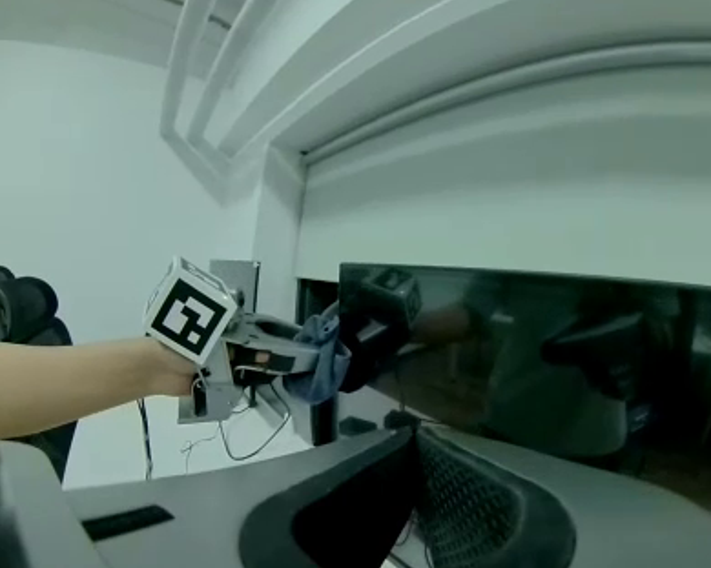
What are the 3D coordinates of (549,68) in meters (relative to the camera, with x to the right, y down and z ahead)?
(0.419, -0.521, 0.446)

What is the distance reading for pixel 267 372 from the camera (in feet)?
0.924

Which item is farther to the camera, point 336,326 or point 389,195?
point 389,195

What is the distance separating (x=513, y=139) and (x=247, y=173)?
1418 millimetres

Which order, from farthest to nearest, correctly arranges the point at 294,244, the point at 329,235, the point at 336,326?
the point at 294,244 > the point at 329,235 > the point at 336,326

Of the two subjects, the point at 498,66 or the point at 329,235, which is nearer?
the point at 498,66

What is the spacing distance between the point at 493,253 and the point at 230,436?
2.760ft

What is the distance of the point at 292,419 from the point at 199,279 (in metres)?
0.604

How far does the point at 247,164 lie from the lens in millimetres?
1553

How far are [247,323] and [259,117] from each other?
1.462m

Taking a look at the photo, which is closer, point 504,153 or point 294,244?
point 504,153

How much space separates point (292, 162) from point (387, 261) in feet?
2.720

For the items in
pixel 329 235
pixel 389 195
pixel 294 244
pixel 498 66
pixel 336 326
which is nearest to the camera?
pixel 336 326

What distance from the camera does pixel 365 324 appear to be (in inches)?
11.51

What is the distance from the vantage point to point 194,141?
177.7 cm

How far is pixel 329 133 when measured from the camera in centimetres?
112.1

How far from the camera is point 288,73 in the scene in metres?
1.006

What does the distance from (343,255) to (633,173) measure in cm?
92.8

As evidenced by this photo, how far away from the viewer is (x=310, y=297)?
1.441 metres

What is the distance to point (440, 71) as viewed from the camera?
0.635 metres

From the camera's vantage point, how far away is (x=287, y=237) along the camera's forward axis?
1.376 m

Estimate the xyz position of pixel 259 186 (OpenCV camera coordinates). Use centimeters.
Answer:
(-46.8, -46.4, 130.5)

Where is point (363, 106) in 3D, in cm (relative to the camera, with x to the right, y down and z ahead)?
(0.7, -62.0, 88.4)
